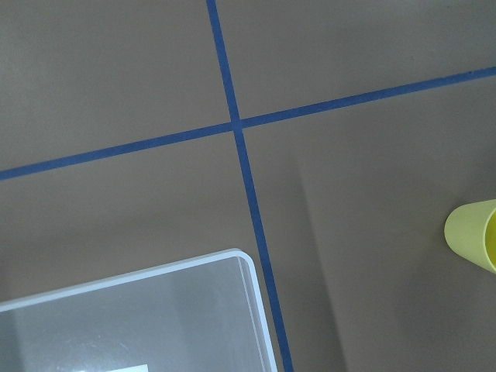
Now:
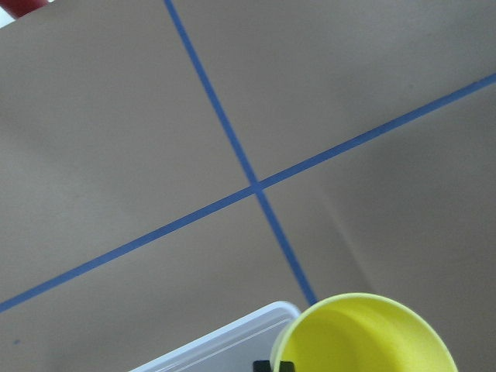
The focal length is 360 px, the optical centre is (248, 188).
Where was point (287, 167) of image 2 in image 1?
[270, 111]
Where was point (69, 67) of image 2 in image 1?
out of view
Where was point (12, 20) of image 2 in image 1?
out of view
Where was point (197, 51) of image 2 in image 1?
out of view
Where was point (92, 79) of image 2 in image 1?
out of view
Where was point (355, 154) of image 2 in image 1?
[335, 113]
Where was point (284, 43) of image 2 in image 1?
out of view
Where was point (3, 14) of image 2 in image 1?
out of view
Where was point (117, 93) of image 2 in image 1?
out of view
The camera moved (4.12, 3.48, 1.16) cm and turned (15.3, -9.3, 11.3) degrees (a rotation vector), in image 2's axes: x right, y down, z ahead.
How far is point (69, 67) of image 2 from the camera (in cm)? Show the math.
In image 1: out of view, so can't triangulate
Depth ~ 46.6 cm
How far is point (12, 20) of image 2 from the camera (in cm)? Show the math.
In image 1: out of view, so can't triangulate
Depth ~ 50.7 cm
